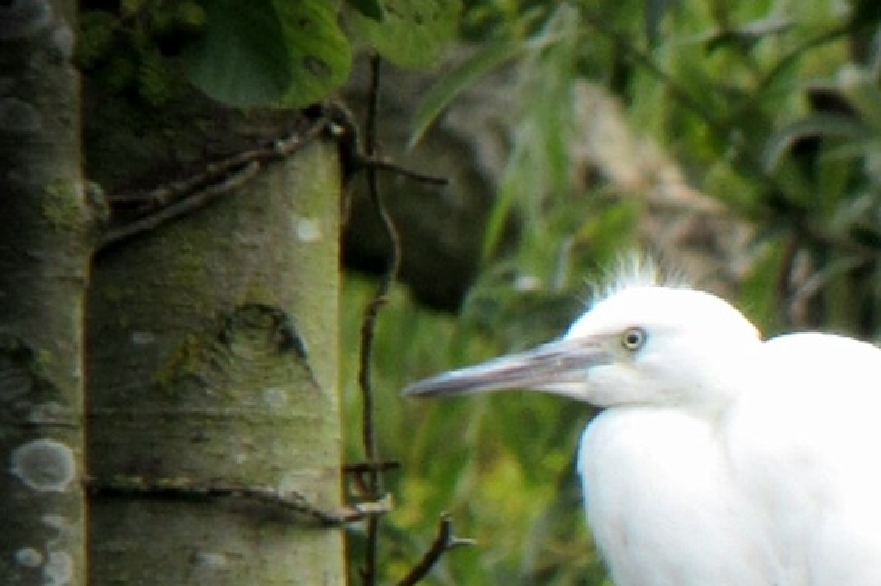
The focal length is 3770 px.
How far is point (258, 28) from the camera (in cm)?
148.2
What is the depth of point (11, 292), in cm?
142.2
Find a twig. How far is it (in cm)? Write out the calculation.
Pixel: (239, 494)
Endpoints: (89, 480), (389, 510)
Size in the image = sqrt((389 - 89)^2 + (510 - 480)^2) = 301 px
Actual size: about 12.6 cm
Depth = focal length * actual size / size in the image = 3770 * 12.6 / 301 = 157.8 cm
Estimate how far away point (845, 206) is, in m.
2.30
